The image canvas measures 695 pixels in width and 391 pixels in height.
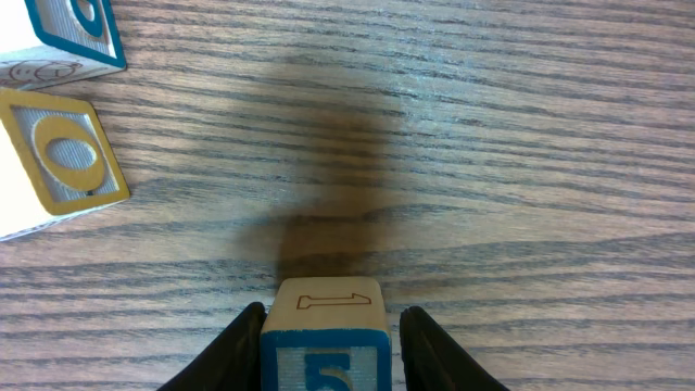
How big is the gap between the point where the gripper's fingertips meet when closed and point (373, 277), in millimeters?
19

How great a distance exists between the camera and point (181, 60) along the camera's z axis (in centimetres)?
9.9

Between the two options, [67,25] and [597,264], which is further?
[597,264]

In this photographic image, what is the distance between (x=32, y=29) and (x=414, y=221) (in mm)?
100

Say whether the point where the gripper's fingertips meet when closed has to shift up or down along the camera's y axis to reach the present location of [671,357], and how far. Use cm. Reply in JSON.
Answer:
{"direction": "down", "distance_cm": 1.8}

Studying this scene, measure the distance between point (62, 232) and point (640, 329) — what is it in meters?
0.183

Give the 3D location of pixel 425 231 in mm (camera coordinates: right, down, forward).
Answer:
(24, 11, 106)

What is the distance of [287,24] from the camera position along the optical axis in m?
0.098

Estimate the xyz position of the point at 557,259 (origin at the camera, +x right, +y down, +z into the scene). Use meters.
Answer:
(0.066, 0.020, 0.108)

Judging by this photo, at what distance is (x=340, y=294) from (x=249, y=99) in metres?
0.060

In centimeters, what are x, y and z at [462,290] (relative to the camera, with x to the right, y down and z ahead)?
(3.7, 3.0, 10.9)

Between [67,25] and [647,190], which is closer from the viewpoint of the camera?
[67,25]

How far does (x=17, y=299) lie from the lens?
0.110 m

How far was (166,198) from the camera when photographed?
0.344 ft

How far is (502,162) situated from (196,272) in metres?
0.098

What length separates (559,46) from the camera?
98mm

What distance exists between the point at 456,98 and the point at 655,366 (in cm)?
10.8

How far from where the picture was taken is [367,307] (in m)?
0.083

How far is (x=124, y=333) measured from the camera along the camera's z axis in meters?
0.111

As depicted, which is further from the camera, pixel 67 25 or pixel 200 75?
pixel 200 75

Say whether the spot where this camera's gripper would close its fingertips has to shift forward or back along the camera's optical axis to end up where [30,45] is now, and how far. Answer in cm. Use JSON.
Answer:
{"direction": "back", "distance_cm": 2.4}

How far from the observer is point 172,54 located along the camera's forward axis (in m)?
0.099

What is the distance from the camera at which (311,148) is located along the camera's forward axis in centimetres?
10.3

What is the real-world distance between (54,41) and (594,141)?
0.139 meters

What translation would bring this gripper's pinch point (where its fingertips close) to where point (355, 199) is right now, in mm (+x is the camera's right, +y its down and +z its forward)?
(4, -33, 10)
